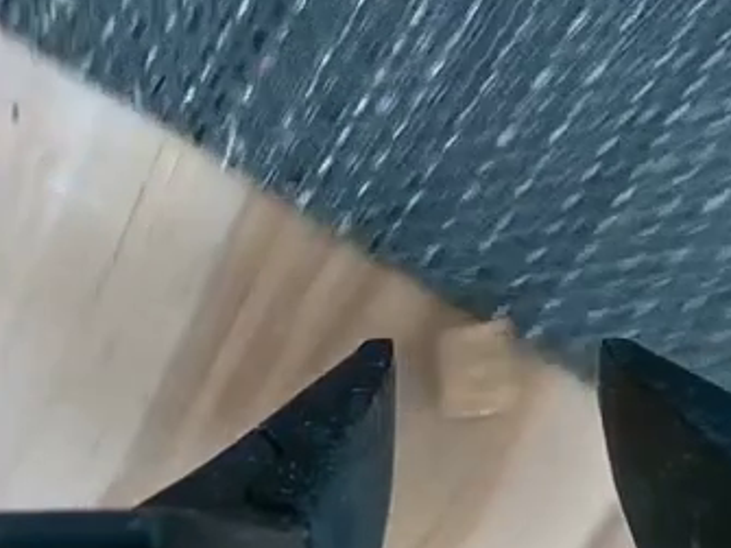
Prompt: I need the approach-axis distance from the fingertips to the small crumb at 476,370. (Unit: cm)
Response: 2

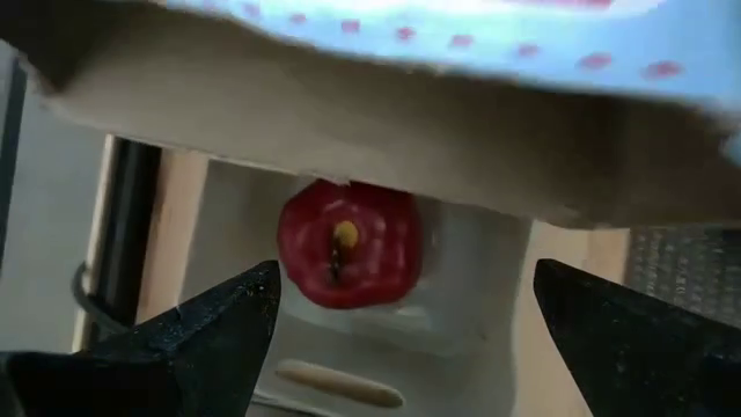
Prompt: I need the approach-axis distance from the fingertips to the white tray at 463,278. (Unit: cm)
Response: 9

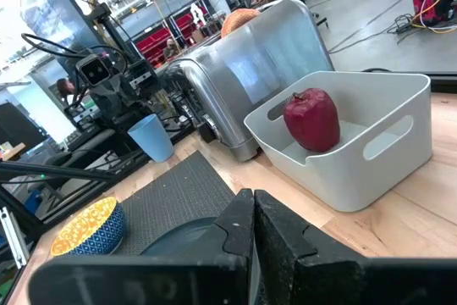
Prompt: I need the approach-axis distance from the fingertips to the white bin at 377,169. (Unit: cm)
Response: 13

